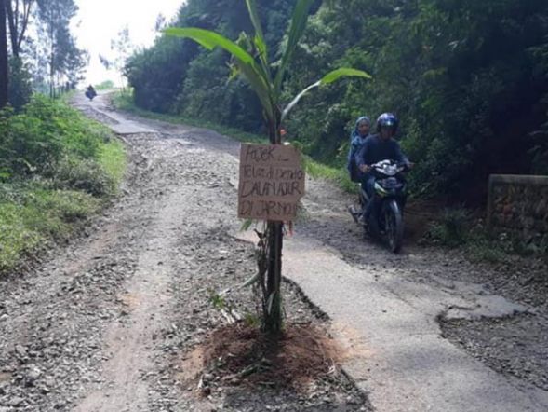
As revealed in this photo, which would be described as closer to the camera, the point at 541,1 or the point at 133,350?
the point at 133,350

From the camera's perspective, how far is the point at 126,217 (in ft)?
35.5

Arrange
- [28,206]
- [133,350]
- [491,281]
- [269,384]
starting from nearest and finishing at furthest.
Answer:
1. [269,384]
2. [133,350]
3. [491,281]
4. [28,206]

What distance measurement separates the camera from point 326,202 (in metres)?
12.4

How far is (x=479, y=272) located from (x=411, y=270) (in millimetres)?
749

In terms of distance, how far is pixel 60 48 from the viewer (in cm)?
5981

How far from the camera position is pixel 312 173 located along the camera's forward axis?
16.0ft

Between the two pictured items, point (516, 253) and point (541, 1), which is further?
point (541, 1)

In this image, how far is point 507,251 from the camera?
303 inches

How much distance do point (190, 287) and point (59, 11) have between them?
49713mm

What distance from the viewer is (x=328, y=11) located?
66.0 ft

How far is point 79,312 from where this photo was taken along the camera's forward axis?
5.88m

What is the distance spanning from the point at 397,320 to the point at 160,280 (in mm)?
2716

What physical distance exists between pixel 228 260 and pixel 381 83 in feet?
20.5

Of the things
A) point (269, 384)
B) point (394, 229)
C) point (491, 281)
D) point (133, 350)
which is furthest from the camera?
point (394, 229)

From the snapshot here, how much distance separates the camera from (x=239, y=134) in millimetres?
26373

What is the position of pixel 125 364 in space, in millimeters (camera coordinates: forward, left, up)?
(4695, 1071, -1141)

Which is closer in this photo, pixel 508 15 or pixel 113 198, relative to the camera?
pixel 508 15

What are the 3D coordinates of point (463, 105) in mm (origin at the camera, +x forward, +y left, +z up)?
(9990, -2882, 1519)

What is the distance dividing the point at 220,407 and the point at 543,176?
200 inches

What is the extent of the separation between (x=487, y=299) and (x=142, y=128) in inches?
937

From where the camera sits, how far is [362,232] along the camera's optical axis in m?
9.61

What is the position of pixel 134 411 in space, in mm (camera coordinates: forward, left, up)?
(3947, 844, -1240)
